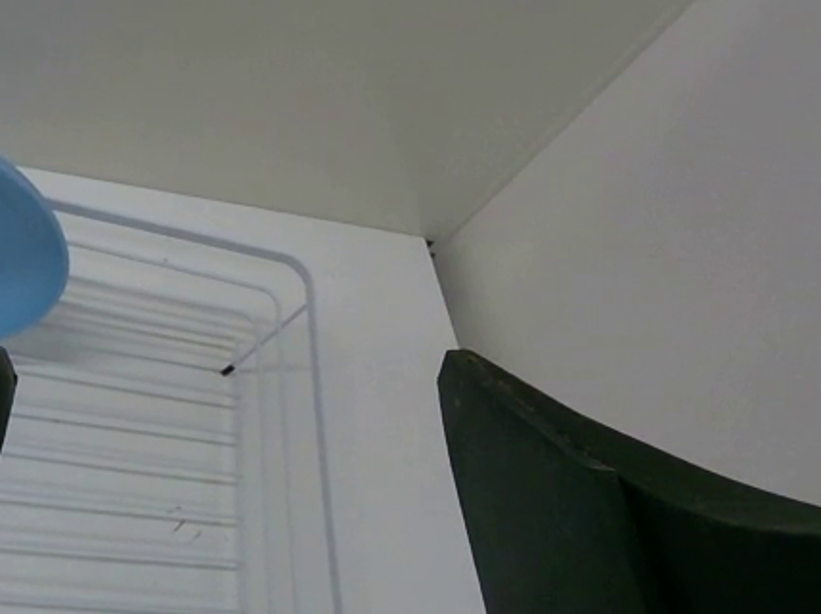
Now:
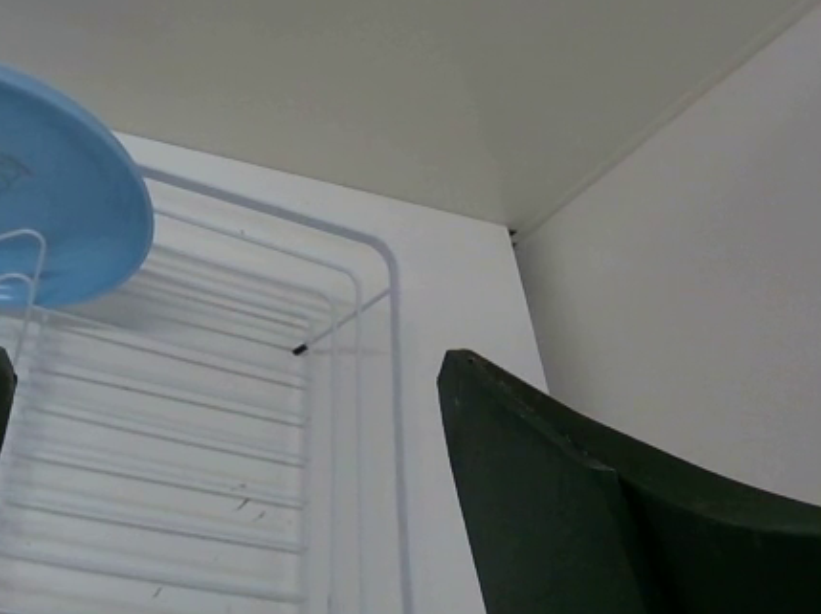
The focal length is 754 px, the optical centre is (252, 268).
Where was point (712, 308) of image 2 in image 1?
[610, 302]
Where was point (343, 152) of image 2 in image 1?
[257, 176]
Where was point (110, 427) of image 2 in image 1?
[40, 460]
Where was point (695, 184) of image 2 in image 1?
[586, 187]
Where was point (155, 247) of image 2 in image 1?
[74, 279]
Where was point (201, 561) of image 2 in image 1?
[140, 585]
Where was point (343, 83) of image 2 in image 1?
[251, 110]
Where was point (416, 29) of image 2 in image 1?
[315, 56]
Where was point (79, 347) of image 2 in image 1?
hidden
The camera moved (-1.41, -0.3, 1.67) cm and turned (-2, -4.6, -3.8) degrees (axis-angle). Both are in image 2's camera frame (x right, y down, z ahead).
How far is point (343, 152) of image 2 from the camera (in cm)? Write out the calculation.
Match in image 1: (257, 176)
Lens distortion: small
Corrected for the turn = (257, 176) rotated by (2, 4.6, 3.8) degrees = (325, 151)
Disparity in x = 325 - 343 = -18 px
Pixels from centre = 325 - 252 = 73 px
Depth = (focal length · move right - pixels from centre · move ahead) / disparity = (754 · (-1.41) - 73 · 1.67) / (-18) = (-1063.14 - 121.91) / (-18) = -1185.05 / (-18) = 65.8 cm
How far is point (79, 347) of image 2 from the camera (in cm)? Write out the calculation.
Match in image 1: hidden, so can't triangulate
Depth ≈ 50.7 cm
